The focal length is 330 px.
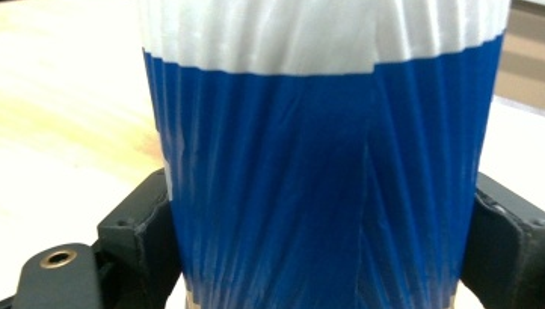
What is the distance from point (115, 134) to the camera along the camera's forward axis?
255mm

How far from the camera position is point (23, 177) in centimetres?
20.9

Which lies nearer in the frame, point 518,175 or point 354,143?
point 354,143

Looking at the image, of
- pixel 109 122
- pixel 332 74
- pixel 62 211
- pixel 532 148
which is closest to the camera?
pixel 332 74

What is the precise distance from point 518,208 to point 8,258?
0.211m

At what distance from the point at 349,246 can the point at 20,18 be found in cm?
50.7

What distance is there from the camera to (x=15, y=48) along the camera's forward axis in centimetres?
34.3

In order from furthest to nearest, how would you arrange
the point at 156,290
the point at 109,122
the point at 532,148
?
the point at 532,148 > the point at 109,122 > the point at 156,290

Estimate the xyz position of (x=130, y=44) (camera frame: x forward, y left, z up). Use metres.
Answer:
(0.394, 0.166, 0.129)

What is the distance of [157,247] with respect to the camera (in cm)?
7.2

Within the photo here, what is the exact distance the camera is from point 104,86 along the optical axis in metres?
0.309

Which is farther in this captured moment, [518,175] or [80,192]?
[518,175]

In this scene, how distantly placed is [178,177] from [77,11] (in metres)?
0.502

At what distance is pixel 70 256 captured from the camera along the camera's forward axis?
0.213ft

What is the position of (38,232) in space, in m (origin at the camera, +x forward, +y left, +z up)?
(0.178, 0.125, -0.042)

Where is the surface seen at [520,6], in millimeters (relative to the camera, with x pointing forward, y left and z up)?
(1167, -902, 539)

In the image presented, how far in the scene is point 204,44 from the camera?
4.6 cm

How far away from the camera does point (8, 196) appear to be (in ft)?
0.640

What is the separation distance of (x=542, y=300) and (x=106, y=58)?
395 millimetres

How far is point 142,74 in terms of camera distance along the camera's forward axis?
1.107 feet

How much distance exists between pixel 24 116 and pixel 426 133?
300 millimetres

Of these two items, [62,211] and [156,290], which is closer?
[156,290]
